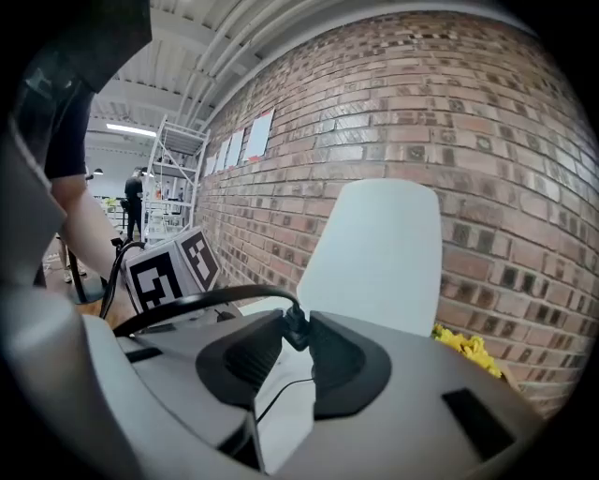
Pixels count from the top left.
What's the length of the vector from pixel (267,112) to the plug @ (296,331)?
99.7 cm
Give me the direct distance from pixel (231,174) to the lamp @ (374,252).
100.9 cm
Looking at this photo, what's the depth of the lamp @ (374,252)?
12.6 cm
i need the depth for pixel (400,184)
12.1 cm
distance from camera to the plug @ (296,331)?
9.9 cm
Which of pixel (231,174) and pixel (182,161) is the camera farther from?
Pixel (182,161)
